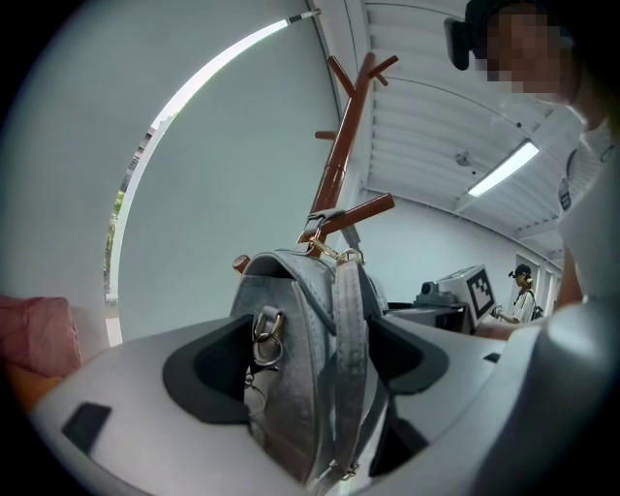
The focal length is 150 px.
The estimated depth of the spot at column 415, row 286 from the camera is 238 centimetres.
Out of the spot at column 310, row 299 and the spot at column 413, row 180, the one further from the camera is the spot at column 413, row 180.
In camera coordinates, the spot at column 408, row 164 has a depth of 189 centimetres.
Measured from the camera, the closer of the spot at column 425, row 235 and the spot at column 189, row 267 is the spot at column 189, row 267.
The spot at column 327, row 113 sits 101 centimetres from the camera.
